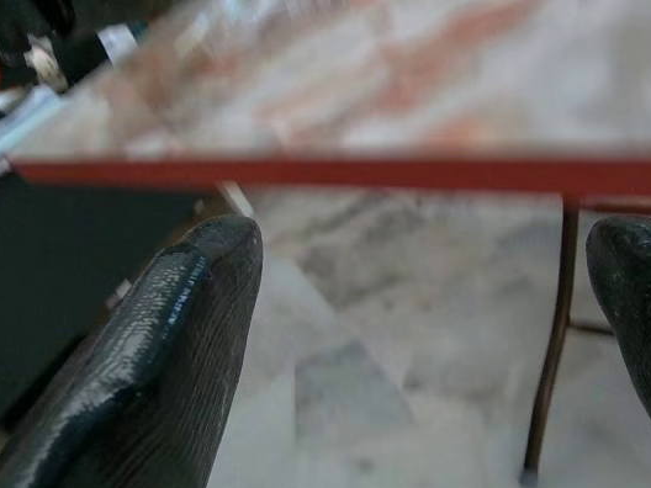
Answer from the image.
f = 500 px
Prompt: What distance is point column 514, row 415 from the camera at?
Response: 31.2 in

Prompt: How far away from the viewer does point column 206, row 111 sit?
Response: 9.3 in

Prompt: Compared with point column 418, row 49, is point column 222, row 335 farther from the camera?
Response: no

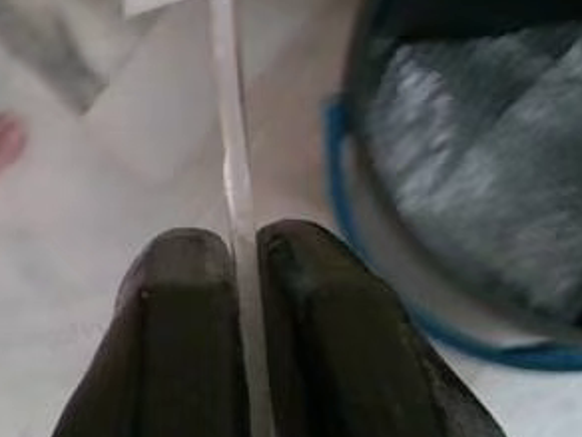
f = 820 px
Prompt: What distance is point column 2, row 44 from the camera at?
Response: 6.5 in

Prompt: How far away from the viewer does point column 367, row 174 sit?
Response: 17.9 in

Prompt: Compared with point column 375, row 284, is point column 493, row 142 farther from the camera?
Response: yes

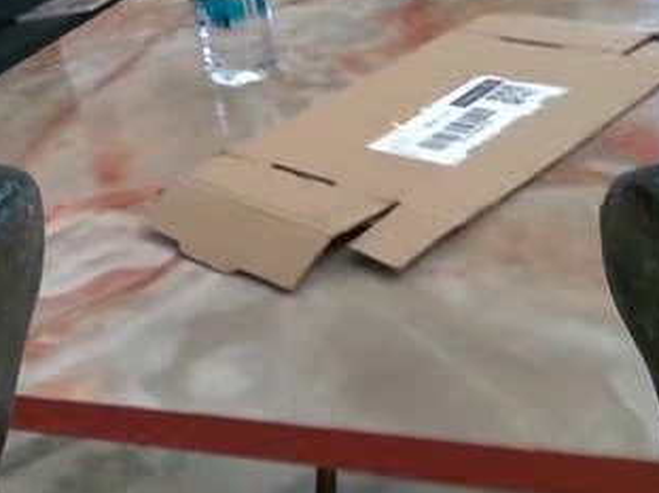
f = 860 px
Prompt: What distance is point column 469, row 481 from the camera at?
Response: 9.9 in

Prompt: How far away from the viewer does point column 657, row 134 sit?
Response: 15.6 in

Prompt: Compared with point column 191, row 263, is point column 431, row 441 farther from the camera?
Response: no

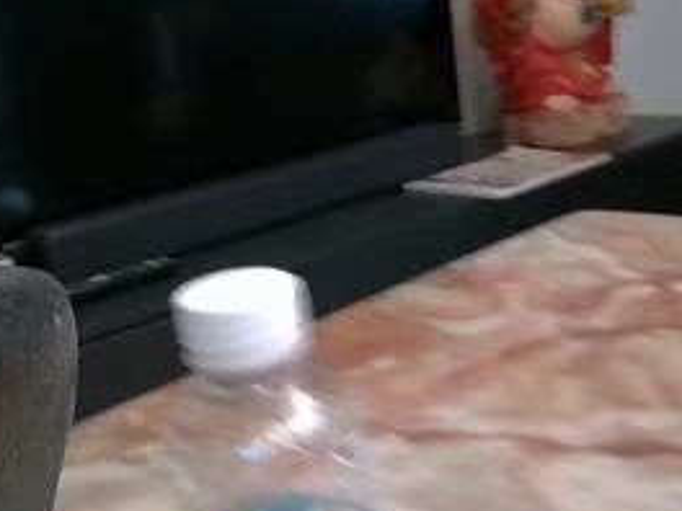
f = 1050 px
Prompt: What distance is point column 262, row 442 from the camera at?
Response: 9.5 in

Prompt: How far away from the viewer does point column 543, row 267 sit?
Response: 26.6 in

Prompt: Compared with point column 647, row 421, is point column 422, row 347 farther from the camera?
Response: yes

